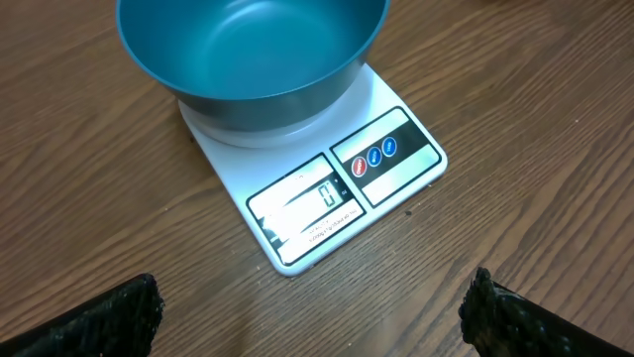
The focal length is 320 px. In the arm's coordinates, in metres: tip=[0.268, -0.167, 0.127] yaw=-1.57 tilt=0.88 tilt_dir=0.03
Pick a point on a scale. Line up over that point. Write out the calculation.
Scale: at (397, 163)
Spot straight below the gripper: (323, 310)
Error right in the image ≈ 0.056 m
Error up in the image ≈ 0.102 m
Image right, in the arm's axes = (cos(yaw), sin(yaw)) = (cos(-1.57), sin(-1.57)) = (0.001, -1.000)
Image up, in the arm's axes = (-sin(yaw), cos(yaw)) = (1.000, 0.001)
Move = error right * image right + error up * image up = 0.056 * (0.001, -1.000) + 0.102 * (1.000, 0.001) = (0.102, -0.056) m
Goal = tip + move = (0.268, -0.167) + (0.102, -0.056) = (0.370, -0.223) m
Distance to move = sqrt(0.102^2 + (-0.056)^2) = 0.116 m
Lined up before the move (within 0.02 m)? 0.116 >= 0.02, so no
